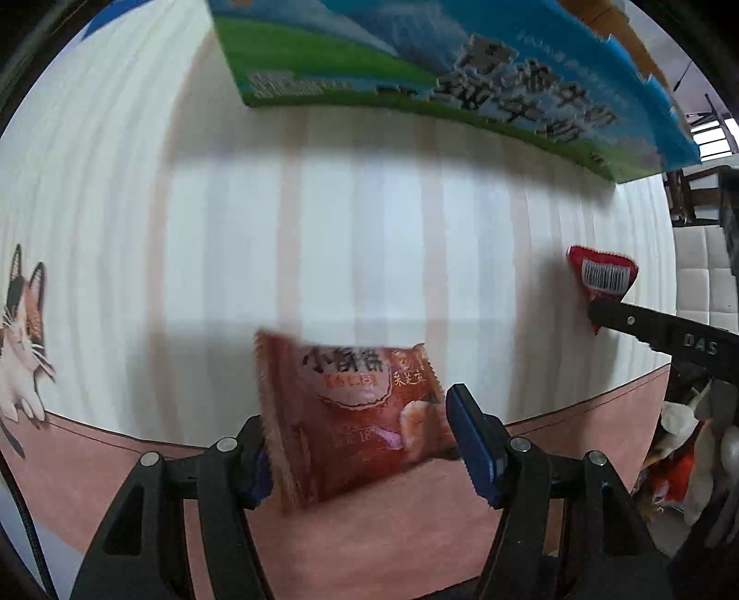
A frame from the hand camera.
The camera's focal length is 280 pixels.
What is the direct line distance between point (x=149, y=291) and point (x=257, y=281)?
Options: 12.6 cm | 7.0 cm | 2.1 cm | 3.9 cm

7.0 cm

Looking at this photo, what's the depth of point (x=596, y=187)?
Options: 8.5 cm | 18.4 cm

18.4 cm

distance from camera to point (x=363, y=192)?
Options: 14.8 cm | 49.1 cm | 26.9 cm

14.8 cm

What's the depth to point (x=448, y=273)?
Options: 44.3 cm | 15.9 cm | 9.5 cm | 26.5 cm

15.9 cm

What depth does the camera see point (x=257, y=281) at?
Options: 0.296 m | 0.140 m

0.140 m

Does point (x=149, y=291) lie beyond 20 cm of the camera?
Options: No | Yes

No

